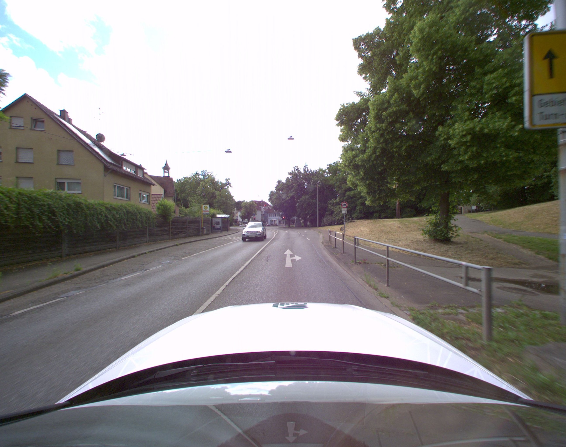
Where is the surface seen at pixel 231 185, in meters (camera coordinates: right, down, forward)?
(-13.54, -8.74, 51.30)

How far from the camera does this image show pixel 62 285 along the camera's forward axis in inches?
208

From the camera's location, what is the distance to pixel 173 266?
310 inches

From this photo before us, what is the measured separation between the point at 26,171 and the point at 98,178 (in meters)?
5.48

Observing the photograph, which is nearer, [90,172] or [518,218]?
[518,218]

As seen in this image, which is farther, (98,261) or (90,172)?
(90,172)

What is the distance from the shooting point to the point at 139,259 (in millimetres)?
9011

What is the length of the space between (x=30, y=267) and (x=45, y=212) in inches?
76.2

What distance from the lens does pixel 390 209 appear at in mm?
39743

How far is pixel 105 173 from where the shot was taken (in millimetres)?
19835

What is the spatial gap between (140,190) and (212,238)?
12891 millimetres

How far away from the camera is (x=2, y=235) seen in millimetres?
6583

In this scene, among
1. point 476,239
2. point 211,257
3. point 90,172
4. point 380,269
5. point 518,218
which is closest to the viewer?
point 380,269

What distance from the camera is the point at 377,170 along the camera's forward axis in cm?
972

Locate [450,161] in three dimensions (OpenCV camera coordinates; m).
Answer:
(6.37, -2.33, 8.25)

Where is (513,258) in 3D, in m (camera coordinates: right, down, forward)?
(8.42, 1.33, 7.86)

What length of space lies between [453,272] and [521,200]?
29.1m

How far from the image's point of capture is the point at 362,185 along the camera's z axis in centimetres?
1251

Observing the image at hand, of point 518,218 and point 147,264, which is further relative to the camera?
point 518,218

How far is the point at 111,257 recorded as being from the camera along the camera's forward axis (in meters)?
8.57

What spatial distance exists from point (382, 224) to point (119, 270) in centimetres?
2048

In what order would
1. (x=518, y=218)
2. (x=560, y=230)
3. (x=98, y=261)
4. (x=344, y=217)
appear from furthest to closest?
(x=344, y=217) → (x=518, y=218) → (x=560, y=230) → (x=98, y=261)

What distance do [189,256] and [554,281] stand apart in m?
12.7
